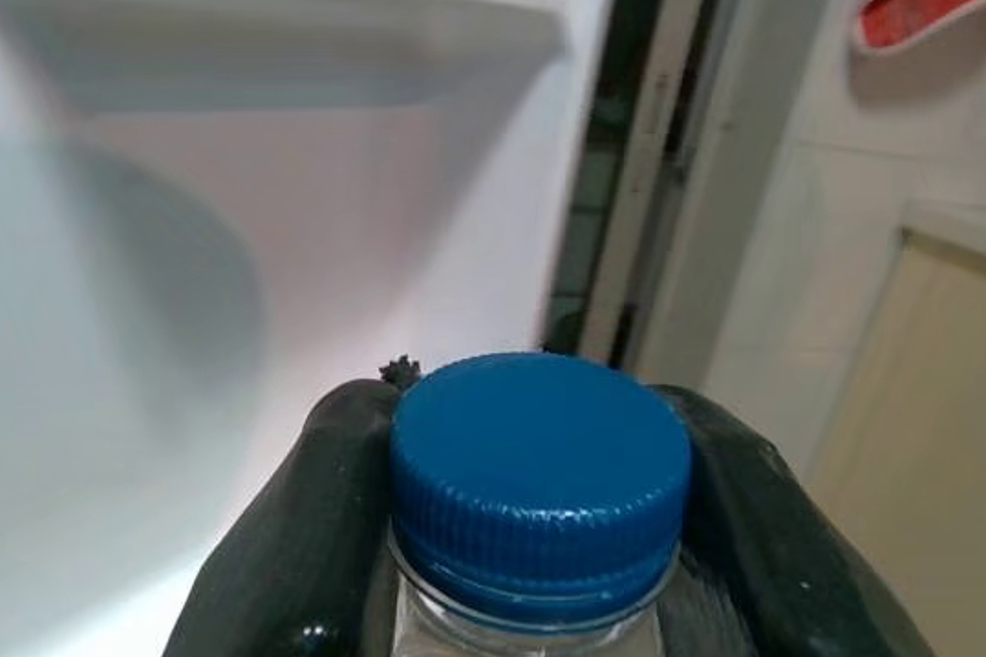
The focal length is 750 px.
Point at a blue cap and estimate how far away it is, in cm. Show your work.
Position in the image: (540, 465)
Edge pixels: (394, 489), (686, 489)
Size in pixels = 686 - 394 = 292 px
True size ≈ 2.7 cm
Distance from the camera = focal length * true size / size in pixels = 750 * 2.7 / 292 = 6.9 cm
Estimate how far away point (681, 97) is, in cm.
96.6
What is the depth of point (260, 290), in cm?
21.8
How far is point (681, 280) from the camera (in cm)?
102.1
